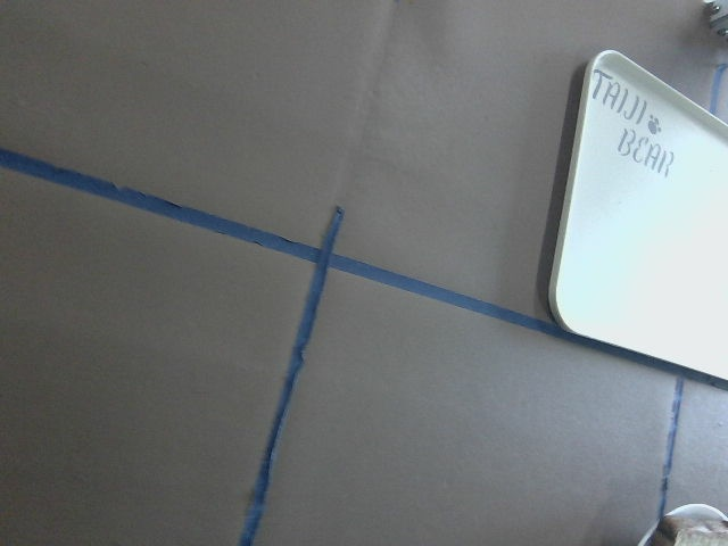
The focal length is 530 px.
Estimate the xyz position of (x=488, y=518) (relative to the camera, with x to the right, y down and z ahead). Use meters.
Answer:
(0.096, 0.188, 0.410)

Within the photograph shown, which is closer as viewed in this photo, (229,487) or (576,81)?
(229,487)

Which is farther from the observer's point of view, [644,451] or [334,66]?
[644,451]

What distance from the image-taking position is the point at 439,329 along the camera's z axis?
398mm

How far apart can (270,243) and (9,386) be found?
0.532 feet

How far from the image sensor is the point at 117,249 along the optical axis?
304 millimetres

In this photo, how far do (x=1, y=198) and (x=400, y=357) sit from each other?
262 mm

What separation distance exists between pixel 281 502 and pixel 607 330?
12.65 inches

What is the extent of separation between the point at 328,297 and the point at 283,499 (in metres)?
0.13

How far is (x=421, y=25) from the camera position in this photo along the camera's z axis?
40.4cm

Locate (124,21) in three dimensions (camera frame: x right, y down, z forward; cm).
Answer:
(-14.2, -15.1, 31.2)

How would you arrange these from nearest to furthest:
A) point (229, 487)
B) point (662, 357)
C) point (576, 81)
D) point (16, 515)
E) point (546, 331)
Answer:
1. point (16, 515)
2. point (229, 487)
3. point (546, 331)
4. point (576, 81)
5. point (662, 357)

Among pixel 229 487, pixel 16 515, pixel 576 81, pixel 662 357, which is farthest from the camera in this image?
pixel 662 357

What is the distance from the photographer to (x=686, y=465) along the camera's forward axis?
521 millimetres

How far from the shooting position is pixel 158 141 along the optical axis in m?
0.32

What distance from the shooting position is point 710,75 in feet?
1.88

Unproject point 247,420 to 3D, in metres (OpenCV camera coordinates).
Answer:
(-0.073, 0.090, 0.331)

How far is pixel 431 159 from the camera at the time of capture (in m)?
0.40

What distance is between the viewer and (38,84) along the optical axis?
0.29 m

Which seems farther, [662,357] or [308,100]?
[662,357]

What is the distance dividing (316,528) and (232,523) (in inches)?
2.23

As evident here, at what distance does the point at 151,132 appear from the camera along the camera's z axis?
0.32m

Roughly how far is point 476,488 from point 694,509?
0.771 feet
